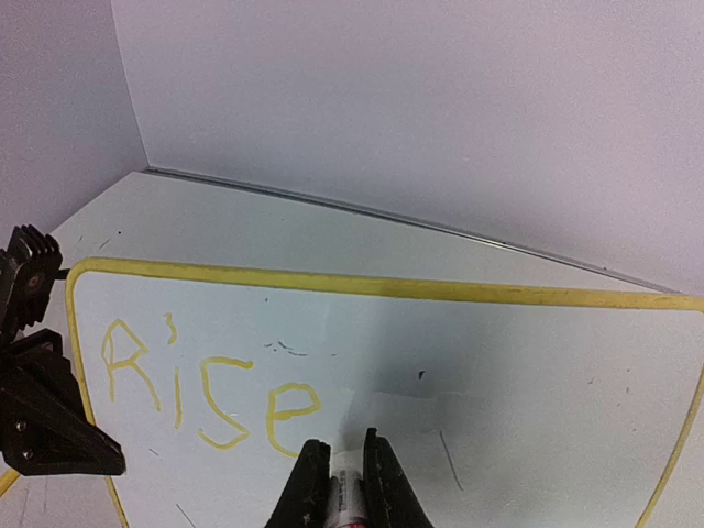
Let me know the depth of the marker near (343,505). I need it in inches.
The marker near (343,505) sits about 2.7 inches away.
Give the depth of the point at (117,267) relative to the camera. I need it in inches.
The depth is 5.4 inches.
I need to know which of the point at (616,233) and the point at (393,463) is farther from the camera.
The point at (616,233), by depth.
Find the distance between the point at (217,56) and the camera. I need it in inches.
Somewhere near 19.4 inches.
How far is the point at (630,39) from me, looking through this camera (inches)?
I'd say 10.6 inches.
In this picture, how far from the camera is the point at (316,50) (inches)?
Approximately 17.1 inches.
distance from the point at (393,463) to the marker near (343,505) (inches)?
0.6 inches
Estimate the camera's range to the point at (256,449). I need it in inches.
The point at (256,449) sits about 5.7 inches away.
